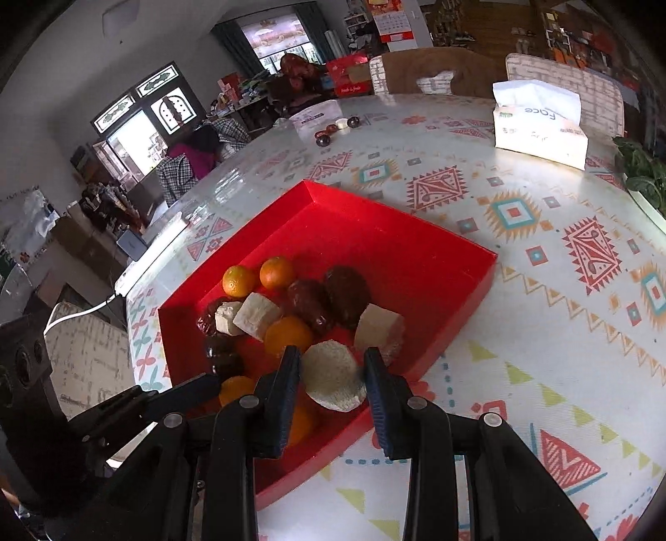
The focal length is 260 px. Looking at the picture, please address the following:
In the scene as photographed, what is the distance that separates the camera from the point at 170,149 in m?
0.830

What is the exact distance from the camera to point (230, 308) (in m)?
0.203

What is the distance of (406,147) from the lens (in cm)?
32.5

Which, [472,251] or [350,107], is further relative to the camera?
[350,107]

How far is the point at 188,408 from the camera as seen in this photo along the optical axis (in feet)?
0.442

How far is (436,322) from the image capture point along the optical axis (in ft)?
0.527

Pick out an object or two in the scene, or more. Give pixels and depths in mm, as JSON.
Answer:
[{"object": "pale chunk", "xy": [331, 375], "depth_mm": 105}]

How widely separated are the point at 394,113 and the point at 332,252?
418 millimetres

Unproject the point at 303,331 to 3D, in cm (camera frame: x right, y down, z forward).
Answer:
(-1.7, 2.9, 16.5)

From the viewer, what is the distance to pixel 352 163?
344 mm

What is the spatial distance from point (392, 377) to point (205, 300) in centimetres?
24.5

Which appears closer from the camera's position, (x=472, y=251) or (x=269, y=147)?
(x=472, y=251)

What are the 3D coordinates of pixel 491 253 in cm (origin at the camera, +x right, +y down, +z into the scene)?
(10.2, -2.1, 13.7)

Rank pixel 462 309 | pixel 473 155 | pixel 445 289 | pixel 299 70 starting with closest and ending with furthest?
1. pixel 462 309
2. pixel 445 289
3. pixel 473 155
4. pixel 299 70

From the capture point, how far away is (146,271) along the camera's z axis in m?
0.419

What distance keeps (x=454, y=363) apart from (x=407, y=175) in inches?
8.96

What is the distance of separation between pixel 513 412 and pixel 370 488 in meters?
0.095

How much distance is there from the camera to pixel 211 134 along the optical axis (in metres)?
0.896
